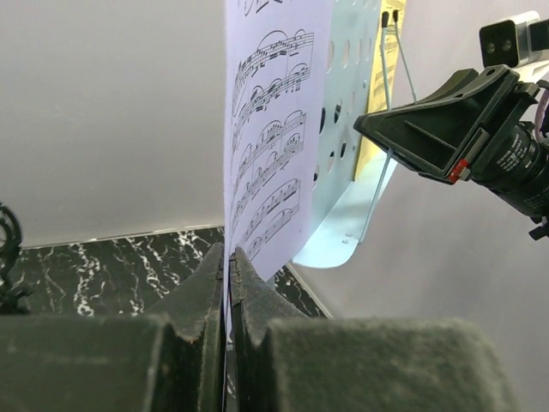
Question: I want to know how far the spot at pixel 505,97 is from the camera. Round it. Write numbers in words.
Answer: thirty-two centimetres

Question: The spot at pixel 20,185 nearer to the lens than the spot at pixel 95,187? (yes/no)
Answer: yes

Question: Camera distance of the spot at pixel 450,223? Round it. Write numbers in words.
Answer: seventy-seven centimetres

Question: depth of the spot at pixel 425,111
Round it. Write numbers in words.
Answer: thirty-two centimetres

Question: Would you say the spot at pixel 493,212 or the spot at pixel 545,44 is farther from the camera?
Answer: the spot at pixel 493,212

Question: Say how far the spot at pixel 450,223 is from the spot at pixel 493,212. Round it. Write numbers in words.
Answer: eight centimetres

